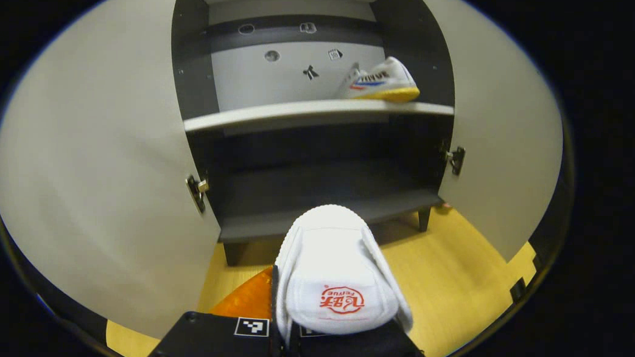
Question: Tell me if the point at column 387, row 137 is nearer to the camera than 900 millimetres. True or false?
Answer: true

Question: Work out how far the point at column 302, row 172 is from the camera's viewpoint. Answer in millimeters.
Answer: Looks like 470 millimetres.

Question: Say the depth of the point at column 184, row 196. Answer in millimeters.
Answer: 189 millimetres.

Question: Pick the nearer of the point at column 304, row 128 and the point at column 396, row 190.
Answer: Closer: the point at column 396, row 190

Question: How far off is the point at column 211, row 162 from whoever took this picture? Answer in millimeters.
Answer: About 318 millimetres.

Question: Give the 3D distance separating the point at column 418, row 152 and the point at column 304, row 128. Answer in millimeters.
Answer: They're about 303 millimetres apart.

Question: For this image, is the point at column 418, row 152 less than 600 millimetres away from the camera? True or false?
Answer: true

